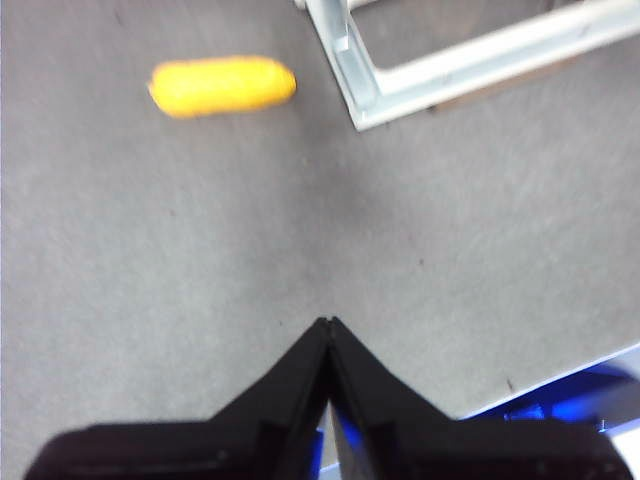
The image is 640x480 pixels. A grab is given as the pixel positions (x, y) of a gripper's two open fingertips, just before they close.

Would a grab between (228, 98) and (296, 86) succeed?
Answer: No

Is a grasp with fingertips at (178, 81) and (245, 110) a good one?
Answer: No

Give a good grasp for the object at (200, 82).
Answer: [[235, 128], [268, 59]]

